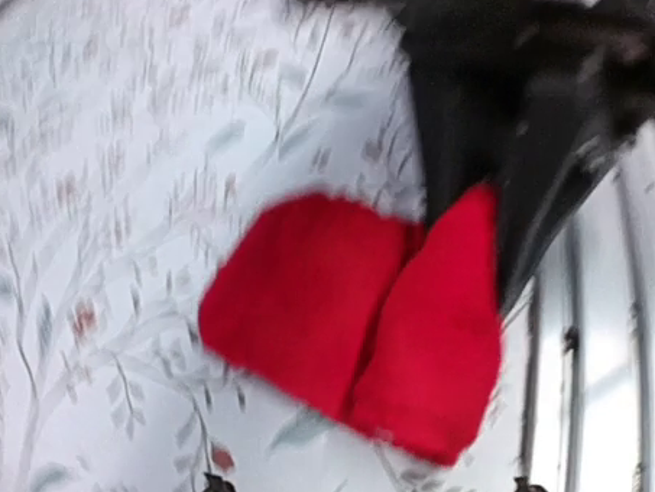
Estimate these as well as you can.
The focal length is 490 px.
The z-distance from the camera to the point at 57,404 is 7 inches.
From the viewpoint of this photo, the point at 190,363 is 7 inches away.
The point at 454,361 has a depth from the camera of 5 inches.
